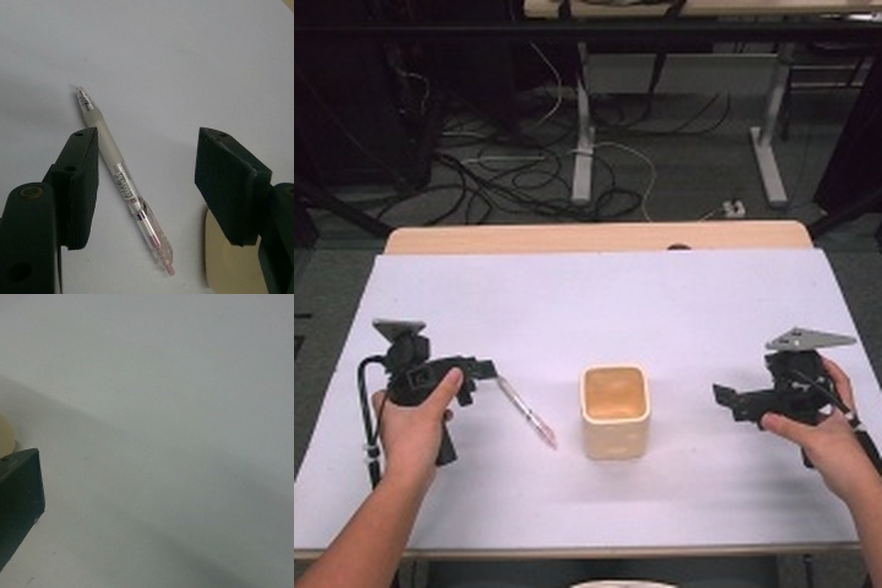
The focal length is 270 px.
the pen at (125, 180)–the point at (204, 175) distance ... 0.081 m
closest between the point at (105, 27) and the point at (40, 129) ... the point at (40, 129)
the pen at (125, 180) depth value ... 0.177 m
camera distance difference the point at (204, 175) vs the point at (289, 210) ... 0.038 m
nearer to lens (the point at (213, 262) / the point at (121, 269)) ... the point at (121, 269)
sensor-to-point at (237, 21) distance ... 0.323 m
est. distance the point at (121, 269) to the point at (289, 210) ... 0.141 m
